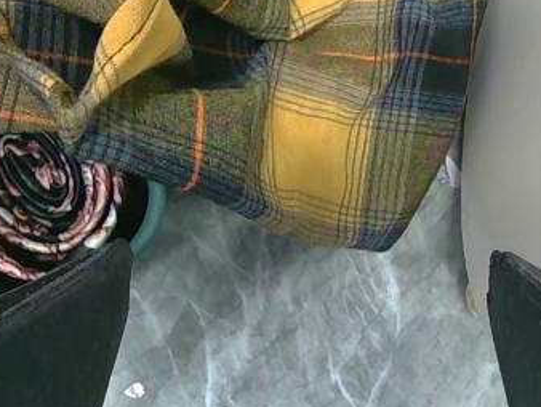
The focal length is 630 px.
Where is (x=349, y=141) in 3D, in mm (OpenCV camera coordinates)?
(33, -26, 260)

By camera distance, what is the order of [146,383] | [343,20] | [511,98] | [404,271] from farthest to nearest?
[404,271], [146,383], [343,20], [511,98]

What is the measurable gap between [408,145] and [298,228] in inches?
2.44

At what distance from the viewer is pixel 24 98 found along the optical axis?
0.604 ft

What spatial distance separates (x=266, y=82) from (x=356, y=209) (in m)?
0.068

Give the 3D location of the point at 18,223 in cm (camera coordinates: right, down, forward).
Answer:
(-8.6, 0.7, 22.4)

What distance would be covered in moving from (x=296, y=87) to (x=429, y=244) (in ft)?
0.343

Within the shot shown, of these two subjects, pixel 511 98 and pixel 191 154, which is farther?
pixel 511 98

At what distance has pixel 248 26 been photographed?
228 mm

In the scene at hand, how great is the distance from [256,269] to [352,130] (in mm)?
77

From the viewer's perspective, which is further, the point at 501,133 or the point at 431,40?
the point at 431,40

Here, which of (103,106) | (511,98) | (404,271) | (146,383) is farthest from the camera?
(404,271)

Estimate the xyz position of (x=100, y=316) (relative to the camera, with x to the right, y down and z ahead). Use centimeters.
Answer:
(-3.5, 2.4, 13.5)

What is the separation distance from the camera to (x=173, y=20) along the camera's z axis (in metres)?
0.173

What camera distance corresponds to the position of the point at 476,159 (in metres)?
0.250

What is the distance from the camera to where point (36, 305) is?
10.9cm

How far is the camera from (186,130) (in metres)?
0.198

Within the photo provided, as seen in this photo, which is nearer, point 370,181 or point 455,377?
point 370,181

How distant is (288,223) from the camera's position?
0.782 feet

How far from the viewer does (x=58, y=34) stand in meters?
0.184

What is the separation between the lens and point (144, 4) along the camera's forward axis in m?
0.157

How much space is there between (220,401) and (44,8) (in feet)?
0.571

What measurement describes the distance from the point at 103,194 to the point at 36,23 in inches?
2.44
